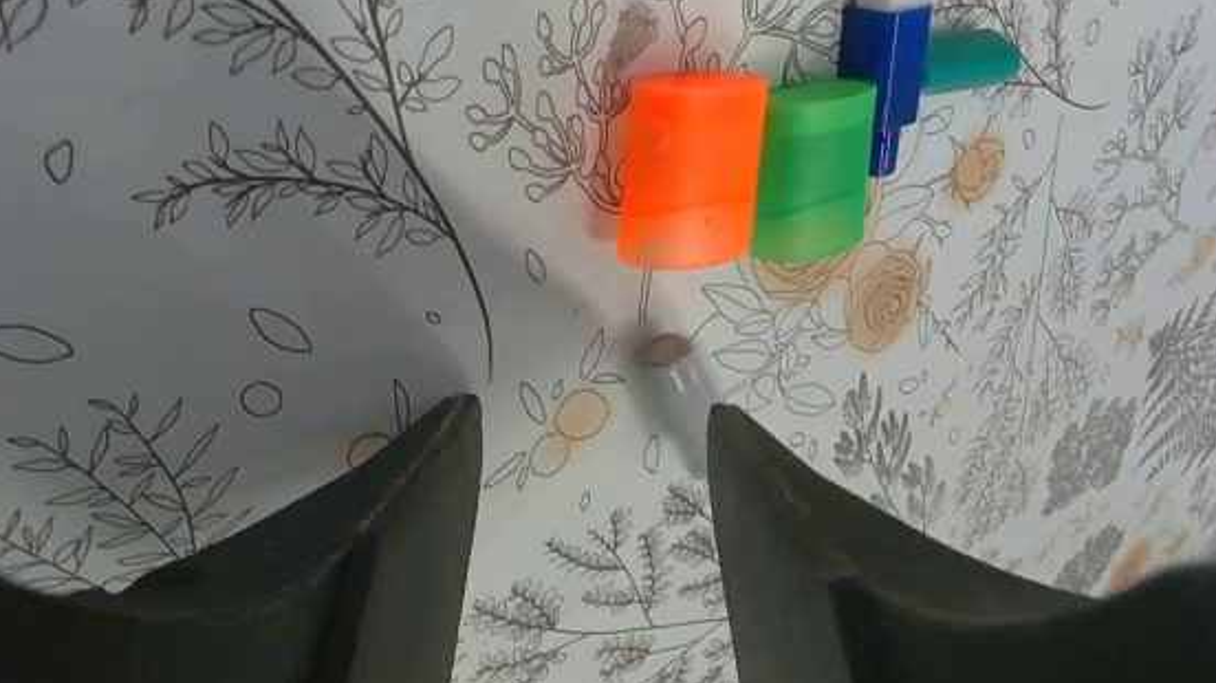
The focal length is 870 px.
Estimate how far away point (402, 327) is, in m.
0.14
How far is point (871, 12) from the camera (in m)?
0.16
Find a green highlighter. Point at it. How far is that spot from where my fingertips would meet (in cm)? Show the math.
Where the fingertips would meet: at (591, 421), depth ≈ 14.9 cm
Green highlighter: at (816, 166), depth ≈ 15.6 cm
Forward = object depth - fingertip depth = 15.6 - 14.9 = 0.7 cm
Right of the fingertips ≈ 4.0 cm
Down from the fingertips ≈ -4.5 cm
Distance = √(forward² + right² + down²) = √(0.7² + 4.0² + (-4.5)²) = 6.1 cm
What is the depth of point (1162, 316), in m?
0.32
